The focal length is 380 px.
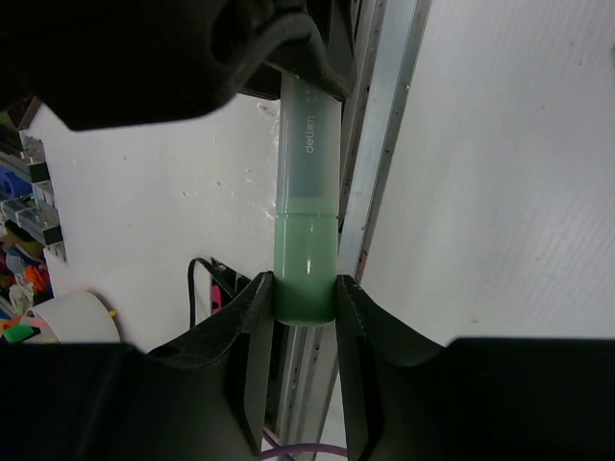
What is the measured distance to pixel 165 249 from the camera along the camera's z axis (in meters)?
0.487

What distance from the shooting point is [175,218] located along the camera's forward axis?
45.2 cm

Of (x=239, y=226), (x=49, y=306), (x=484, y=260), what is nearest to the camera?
(x=484, y=260)

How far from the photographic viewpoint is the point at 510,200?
0.238 meters

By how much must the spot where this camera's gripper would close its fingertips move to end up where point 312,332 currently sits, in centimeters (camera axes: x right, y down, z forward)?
(0.9, 9.1, 25.7)

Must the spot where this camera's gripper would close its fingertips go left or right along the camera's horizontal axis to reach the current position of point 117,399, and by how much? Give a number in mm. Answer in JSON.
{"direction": "left", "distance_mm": 18}

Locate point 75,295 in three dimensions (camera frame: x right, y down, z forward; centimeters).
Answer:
(-39.3, 11.4, 64.4)

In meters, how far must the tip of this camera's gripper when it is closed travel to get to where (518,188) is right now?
0.163

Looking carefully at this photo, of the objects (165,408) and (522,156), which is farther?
(522,156)

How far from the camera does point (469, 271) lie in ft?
0.880

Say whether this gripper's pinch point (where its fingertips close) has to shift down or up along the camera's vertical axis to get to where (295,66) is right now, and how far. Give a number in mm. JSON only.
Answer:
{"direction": "up", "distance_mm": 61}

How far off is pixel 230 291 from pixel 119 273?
27.8 centimetres

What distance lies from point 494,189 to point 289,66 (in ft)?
0.639

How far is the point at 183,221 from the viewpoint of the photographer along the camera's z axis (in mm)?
446

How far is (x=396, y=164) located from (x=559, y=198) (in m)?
0.103

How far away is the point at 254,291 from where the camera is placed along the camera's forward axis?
0.120 metres

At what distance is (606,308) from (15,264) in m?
3.357

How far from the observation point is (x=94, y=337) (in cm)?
61.3

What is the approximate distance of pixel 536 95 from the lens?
21.2 cm

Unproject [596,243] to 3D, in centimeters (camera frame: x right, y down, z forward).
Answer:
(17.1, 0.8, 21.9)

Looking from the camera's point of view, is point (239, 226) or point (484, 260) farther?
point (239, 226)

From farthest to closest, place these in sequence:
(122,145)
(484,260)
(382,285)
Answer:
(122,145) → (382,285) → (484,260)

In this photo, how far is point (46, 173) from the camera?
24.29 inches

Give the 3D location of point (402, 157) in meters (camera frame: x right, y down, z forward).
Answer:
(0.070, -0.051, 0.269)

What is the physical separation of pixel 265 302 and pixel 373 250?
0.202 m

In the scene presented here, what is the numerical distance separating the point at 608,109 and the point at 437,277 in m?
0.144

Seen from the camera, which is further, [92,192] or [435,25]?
[92,192]
